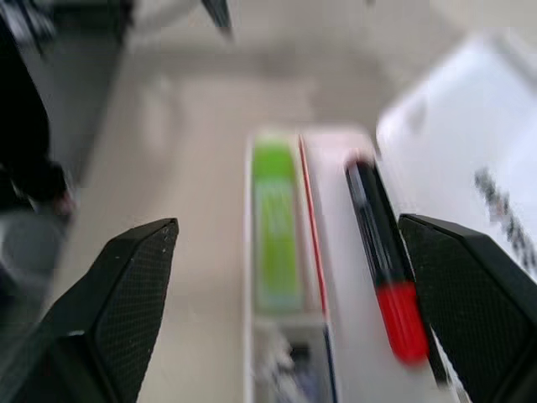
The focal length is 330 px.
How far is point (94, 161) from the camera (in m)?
0.25
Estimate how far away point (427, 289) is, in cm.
8.6
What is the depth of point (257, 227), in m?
0.20
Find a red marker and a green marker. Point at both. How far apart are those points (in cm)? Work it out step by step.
Red marker: at (396, 289), depth ≈ 16.1 cm
Green marker: at (278, 290), depth ≈ 17.6 cm
Difference in the image plane ≈ 5.7 cm
Depth difference = 17.6 - 16.1 = 1.5 cm
Total distance = √(difference in the image plane² + depth difference²) = √(5.7² + 1.5²) = 5.9 cm
